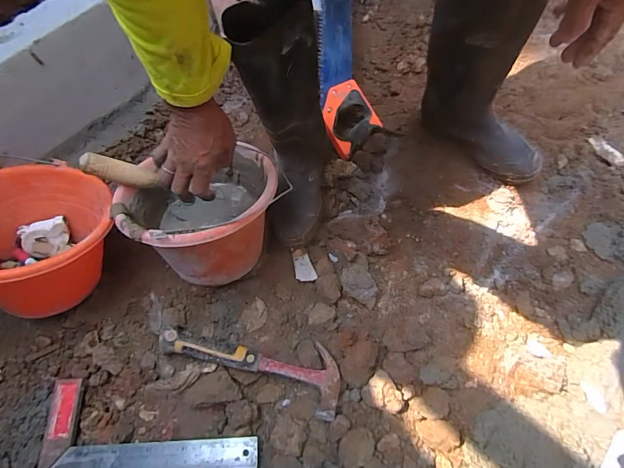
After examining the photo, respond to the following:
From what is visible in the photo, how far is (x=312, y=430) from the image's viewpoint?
561 millimetres

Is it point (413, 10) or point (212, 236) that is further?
point (413, 10)

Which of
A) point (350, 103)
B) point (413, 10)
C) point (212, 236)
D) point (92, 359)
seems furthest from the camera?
point (413, 10)

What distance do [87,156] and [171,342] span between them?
0.300 meters

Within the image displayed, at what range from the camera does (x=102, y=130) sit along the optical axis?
781 millimetres

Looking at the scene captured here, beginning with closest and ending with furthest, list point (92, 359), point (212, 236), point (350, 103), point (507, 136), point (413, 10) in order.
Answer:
1. point (212, 236)
2. point (92, 359)
3. point (507, 136)
4. point (350, 103)
5. point (413, 10)

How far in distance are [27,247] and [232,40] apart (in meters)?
0.530

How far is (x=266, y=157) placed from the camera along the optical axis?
61.9cm

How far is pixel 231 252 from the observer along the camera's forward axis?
1.907ft

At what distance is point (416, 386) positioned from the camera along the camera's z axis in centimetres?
57.6

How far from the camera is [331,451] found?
1.806ft

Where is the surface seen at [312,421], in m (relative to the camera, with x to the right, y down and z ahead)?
(-0.001, 0.269, 0.565)

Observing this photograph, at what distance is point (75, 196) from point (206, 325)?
32.9 centimetres

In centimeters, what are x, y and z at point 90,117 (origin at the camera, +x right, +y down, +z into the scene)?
(-44.8, -23.8, 75.8)

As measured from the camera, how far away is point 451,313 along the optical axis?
0.633 meters

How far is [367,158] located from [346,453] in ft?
1.641

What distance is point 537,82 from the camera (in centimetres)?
80.4

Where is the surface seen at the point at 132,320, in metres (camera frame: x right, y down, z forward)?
(-0.304, 0.145, 0.650)

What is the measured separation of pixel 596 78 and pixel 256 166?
0.761 meters

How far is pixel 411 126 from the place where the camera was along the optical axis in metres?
0.783

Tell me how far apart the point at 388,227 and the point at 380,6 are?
66.8cm

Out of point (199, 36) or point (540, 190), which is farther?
point (540, 190)

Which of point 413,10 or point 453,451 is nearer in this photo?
point 453,451
